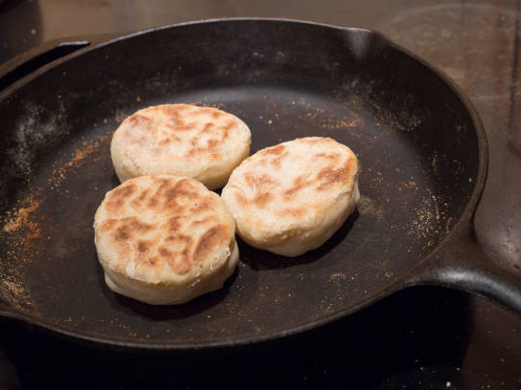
How far off is the toasted english muffin seen at (165, 240) from whoever took this picture? I need it in inches. Answer: 18.5
What width must the gripper clear to close on the toasted english muffin seen at (165, 240)? I need it in inches. Answer: 3.3
